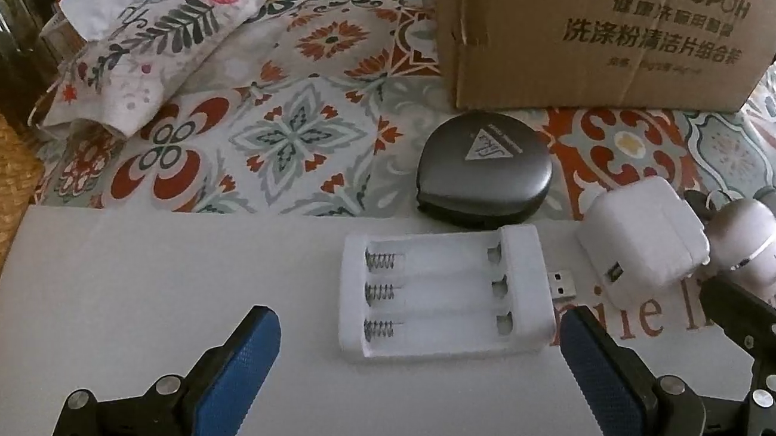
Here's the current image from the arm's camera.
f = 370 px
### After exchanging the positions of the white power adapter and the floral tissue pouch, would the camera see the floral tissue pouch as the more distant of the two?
no

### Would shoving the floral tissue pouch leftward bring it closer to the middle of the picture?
no

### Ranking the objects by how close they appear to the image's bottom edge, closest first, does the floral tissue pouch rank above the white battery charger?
no

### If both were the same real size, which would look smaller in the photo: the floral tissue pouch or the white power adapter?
the floral tissue pouch

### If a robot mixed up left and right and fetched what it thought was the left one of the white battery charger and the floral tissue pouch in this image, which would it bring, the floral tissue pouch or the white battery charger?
the white battery charger

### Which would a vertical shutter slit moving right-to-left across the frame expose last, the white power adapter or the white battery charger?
the white battery charger

